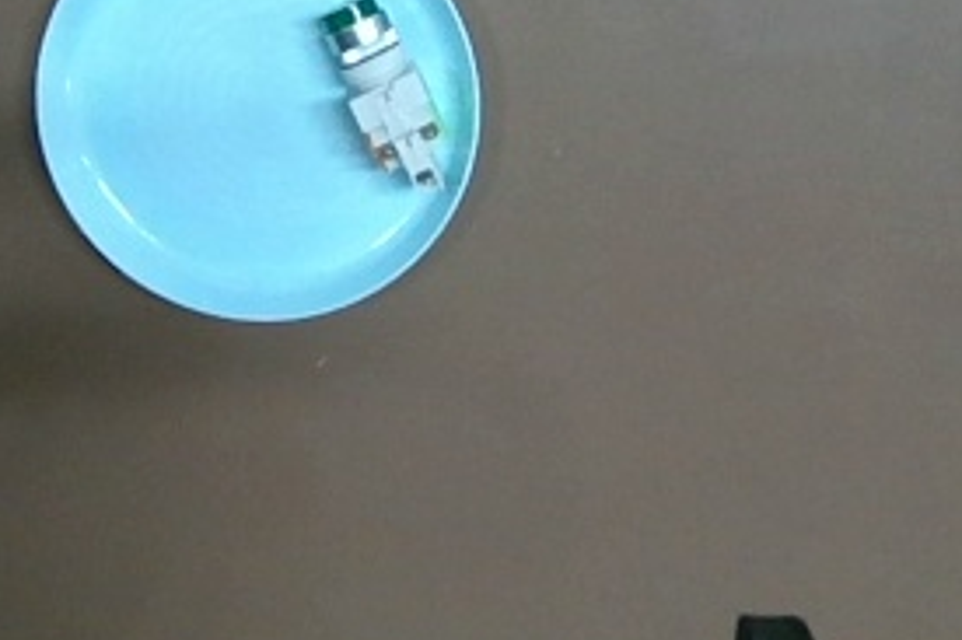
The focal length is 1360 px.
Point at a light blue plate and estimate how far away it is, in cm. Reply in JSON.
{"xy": [211, 162], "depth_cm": 58.0}
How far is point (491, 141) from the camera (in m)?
0.579
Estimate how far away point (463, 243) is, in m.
0.589
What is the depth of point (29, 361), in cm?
60.5
